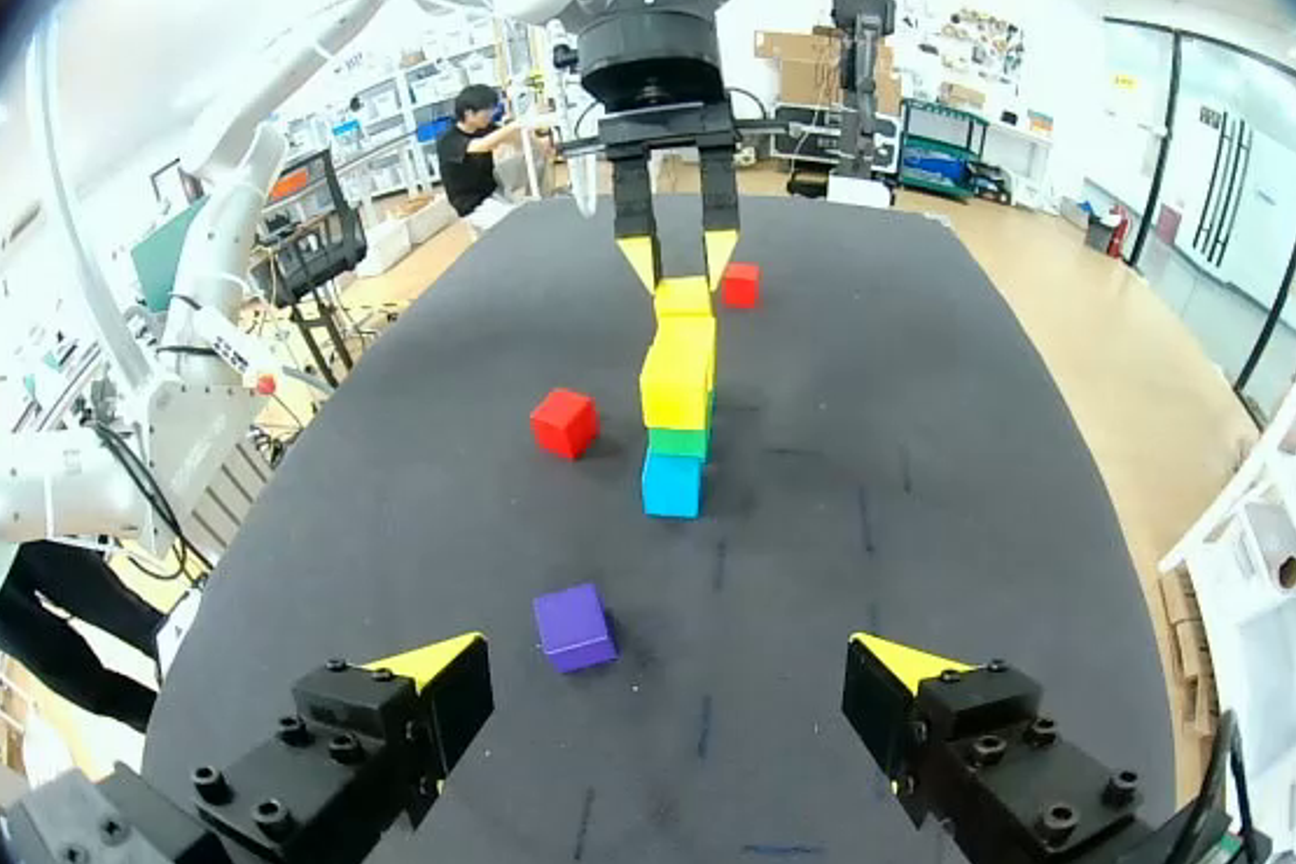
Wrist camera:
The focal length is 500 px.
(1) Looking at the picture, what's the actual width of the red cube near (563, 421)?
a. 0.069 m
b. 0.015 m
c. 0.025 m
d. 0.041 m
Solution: d
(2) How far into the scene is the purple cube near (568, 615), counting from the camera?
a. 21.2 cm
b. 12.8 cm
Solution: a
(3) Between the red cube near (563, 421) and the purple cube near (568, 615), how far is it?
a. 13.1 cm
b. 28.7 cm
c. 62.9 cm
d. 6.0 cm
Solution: a
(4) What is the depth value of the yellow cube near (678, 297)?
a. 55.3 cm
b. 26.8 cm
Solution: b
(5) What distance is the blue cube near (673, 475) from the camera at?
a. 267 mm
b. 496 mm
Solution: a
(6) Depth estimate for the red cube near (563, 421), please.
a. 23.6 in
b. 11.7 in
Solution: b
